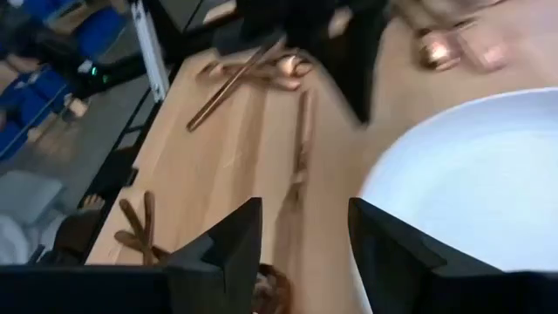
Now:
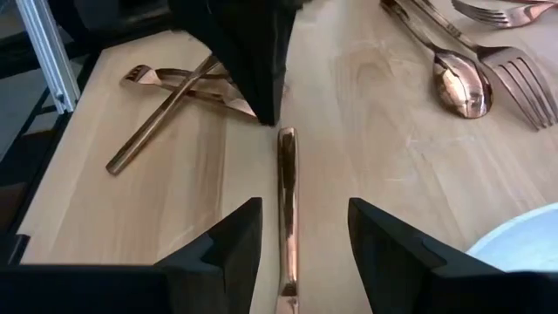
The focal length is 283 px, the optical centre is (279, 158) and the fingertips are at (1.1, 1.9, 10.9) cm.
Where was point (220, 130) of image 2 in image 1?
[262, 97]
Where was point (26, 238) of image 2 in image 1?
[136, 171]
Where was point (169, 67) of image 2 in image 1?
[230, 63]
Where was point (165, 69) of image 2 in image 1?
[227, 65]
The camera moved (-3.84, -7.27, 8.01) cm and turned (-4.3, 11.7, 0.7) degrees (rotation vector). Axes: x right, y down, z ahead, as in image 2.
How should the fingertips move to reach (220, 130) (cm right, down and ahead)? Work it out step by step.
Match in image 1: (262, 97)
Lens distortion: small
Without the rotation = (262, 97) rotated by (4.3, -11.7, -0.7) degrees = (201, 72)
Shift in y = 72 - 130 = -58 px
Pixels from centre = 72 - 158 = -86 px
Depth = (focal length · move down - pixels from centre · move ahead) / shift = (283 · (-7.27) - (-86) · 8.01) / (-58) = (-2057.41 - (-688.86)) / (-58) = -1368.55 / (-58) = 23.6 cm
Right of the camera = (x - centre x) · depth / focal length = (220 - 279) · 23.6 / 283 = -4.9 cm
Down from the camera = (y - centre y) · depth / focal length = (130 - 158) · 23.6 / 283 = -2.3 cm
Offset = (right, down, depth) - fingertips = (-4.9, -2.3, 23.6) - (1.1, 1.9, 10.9) = (-6.0, -4.2, 12.7) cm
Between the fingers? no
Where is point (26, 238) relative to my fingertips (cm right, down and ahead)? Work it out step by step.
Match in image 1: (136, 171)
Lens distortion: small
Without the rotation = (136, 171) rotated by (4.3, -11.7, -0.7) degrees = (54, 152)
Shift in y = 152 - 238 = -86 px
Pixels from centre = 152 - 158 = -6 px
Depth = (focal length · move down - pixels from centre · move ahead) / shift = (283 · (-7.27) - (-6) · 8.01) / (-86) = (-2057.41 - (-48.06)) / (-86) = -2009.35 / (-86) = 23.4 cm
Right of the camera ≈ -21.2 cm
Down from the camera ≈ 6.7 cm
Offset = (right, down, depth) - fingertips = (-21.2, 6.7, 23.4) - (1.1, 1.9, 10.9) = (-22.3, 4.8, 12.5) cm
Between the fingers? no
